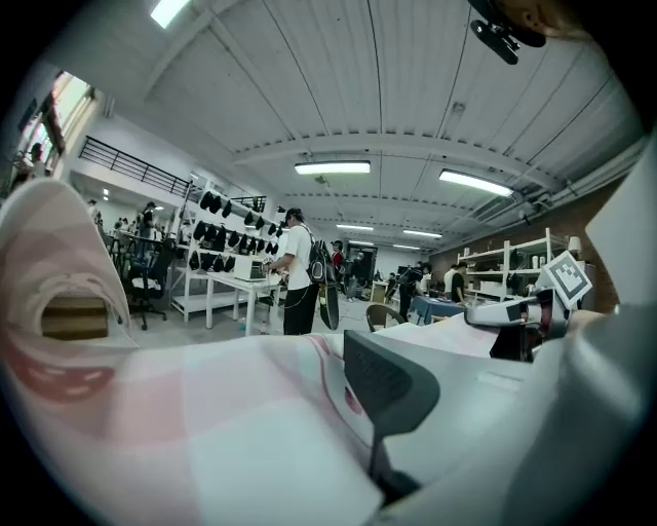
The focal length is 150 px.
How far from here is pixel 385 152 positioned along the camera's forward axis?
76.44 inches

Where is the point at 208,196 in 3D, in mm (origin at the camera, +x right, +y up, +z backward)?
(-1587, 825, -1631)

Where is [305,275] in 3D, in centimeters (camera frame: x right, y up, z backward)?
(-21.5, -14.0, -131.8)

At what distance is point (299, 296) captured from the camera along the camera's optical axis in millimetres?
1281

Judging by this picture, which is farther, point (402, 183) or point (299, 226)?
point (402, 183)

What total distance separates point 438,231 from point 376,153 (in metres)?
3.471

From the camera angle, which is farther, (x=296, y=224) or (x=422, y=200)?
(x=422, y=200)

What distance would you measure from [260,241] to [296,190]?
1.587 meters

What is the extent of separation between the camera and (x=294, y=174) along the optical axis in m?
2.805

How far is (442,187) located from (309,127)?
2513mm

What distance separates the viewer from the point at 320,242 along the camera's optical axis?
4.630 feet

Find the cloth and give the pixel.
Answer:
(205,411)

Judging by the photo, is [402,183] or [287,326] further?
[402,183]

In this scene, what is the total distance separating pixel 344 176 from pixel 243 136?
1.856 m

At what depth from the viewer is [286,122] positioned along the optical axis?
158.5cm

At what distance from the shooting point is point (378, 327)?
167.0 centimetres

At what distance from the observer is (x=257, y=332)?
1821mm

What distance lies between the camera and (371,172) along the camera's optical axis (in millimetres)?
2465
